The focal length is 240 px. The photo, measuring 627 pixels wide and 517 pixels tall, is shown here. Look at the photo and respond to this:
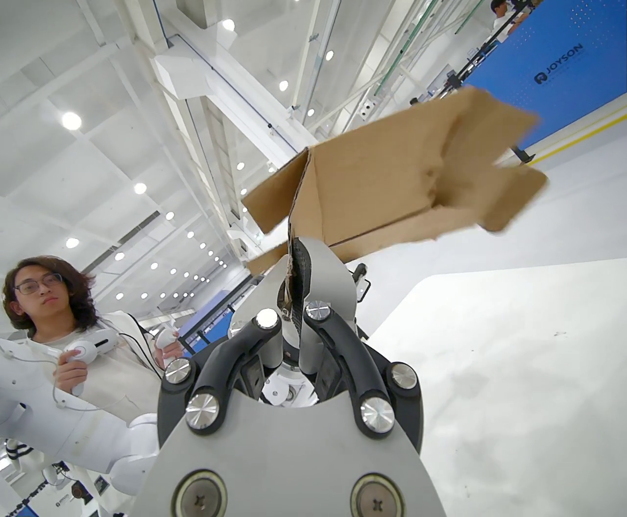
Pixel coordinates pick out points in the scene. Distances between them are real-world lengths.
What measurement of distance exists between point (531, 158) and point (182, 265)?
21.907 feet

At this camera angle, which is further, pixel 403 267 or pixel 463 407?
pixel 403 267

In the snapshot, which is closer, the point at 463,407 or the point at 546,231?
the point at 463,407

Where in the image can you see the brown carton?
[381,192]

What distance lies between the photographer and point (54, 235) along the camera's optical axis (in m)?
3.56

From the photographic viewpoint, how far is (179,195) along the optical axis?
4.99 meters

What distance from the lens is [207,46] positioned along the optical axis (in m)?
2.71

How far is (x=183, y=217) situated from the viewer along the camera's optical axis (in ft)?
17.87

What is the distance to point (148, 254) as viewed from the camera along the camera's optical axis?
511.0 centimetres

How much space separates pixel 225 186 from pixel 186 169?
2.888 ft

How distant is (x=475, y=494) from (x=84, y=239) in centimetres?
537.9

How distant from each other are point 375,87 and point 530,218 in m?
4.95

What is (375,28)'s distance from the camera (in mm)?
4098

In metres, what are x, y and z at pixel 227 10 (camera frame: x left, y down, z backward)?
(0.883, -3.233, -2.876)

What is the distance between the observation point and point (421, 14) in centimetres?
378.2

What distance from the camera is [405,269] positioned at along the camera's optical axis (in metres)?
2.53

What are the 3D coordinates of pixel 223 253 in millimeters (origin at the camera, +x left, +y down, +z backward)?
(1956, -66, -6310)
